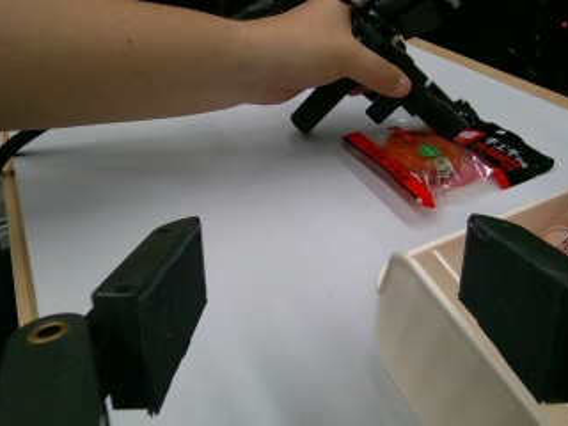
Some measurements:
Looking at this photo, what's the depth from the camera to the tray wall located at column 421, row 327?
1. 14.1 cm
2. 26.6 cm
1

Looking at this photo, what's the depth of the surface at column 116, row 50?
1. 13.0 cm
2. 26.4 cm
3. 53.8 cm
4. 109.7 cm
2

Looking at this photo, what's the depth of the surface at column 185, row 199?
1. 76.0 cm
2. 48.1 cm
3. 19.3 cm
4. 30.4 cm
4

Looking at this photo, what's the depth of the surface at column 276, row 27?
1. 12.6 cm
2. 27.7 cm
2

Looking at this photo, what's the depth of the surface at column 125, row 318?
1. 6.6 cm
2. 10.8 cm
1

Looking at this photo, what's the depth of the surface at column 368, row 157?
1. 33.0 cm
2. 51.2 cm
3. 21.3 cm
1

